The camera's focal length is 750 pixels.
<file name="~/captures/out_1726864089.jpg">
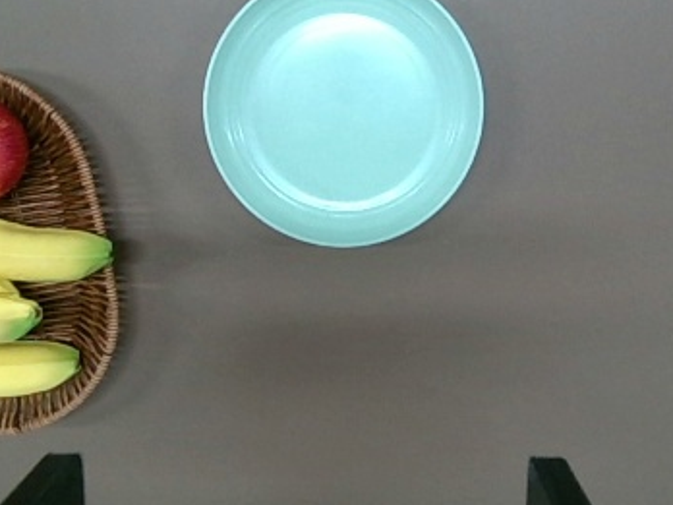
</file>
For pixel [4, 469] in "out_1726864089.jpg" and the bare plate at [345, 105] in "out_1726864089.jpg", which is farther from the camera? pixel [4, 469] in "out_1726864089.jpg"
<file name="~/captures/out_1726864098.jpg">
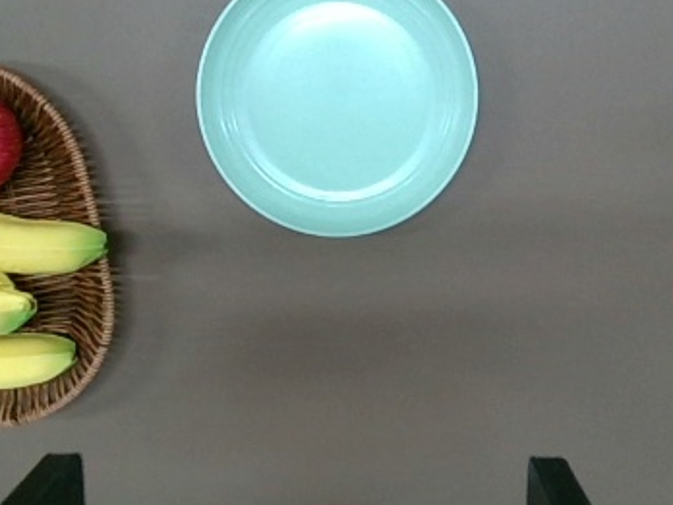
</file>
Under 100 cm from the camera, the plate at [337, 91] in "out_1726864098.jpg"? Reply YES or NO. YES
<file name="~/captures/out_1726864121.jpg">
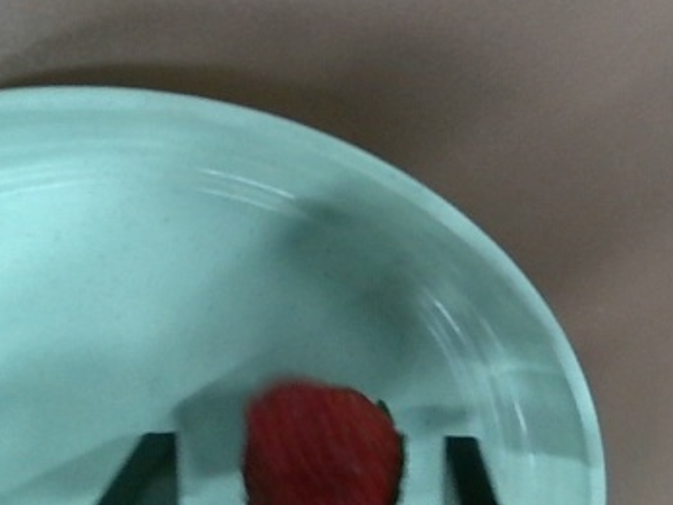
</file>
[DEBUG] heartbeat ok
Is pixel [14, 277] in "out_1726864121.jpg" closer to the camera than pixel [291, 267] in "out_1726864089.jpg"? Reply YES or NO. YES
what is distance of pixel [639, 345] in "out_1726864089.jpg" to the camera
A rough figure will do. 58 cm
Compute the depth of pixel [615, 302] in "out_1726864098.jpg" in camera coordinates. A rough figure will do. 58 cm
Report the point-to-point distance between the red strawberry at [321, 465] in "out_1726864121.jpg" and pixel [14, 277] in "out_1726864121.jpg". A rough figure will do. 7 cm
